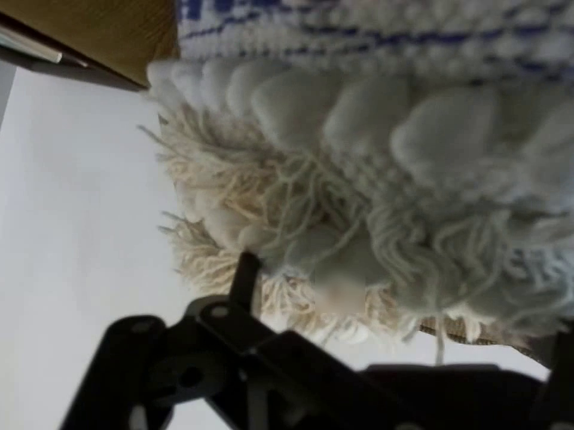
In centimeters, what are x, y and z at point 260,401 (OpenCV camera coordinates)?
(-0.6, 4.1, 9.7)

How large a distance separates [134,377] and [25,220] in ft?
3.169

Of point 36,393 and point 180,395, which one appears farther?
point 36,393

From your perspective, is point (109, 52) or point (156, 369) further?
point (109, 52)

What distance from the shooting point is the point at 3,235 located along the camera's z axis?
3.133 ft

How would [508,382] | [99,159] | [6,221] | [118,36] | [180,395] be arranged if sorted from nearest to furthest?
[508,382]
[180,395]
[118,36]
[99,159]
[6,221]

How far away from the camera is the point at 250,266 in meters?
0.140

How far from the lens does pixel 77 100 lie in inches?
33.16

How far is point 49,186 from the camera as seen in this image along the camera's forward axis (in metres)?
0.873

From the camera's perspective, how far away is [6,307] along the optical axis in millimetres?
929

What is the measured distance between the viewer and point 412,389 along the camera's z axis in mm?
88

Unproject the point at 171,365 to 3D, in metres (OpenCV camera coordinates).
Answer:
(-0.029, 0.038, 0.110)

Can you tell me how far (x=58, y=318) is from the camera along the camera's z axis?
0.832 meters

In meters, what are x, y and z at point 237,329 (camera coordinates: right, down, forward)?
(-0.012, 0.028, 0.107)

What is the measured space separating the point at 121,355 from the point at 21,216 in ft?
3.193

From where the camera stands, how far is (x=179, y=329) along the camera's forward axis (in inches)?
4.52

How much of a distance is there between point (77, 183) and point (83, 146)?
69 millimetres

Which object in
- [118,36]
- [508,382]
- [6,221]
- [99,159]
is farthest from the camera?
[6,221]

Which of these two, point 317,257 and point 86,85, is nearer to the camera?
point 317,257

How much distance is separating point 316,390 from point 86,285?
2.651 feet

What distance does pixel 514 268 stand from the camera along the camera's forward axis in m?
0.105

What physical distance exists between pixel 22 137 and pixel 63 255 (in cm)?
29.6

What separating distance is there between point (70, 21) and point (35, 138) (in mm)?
693
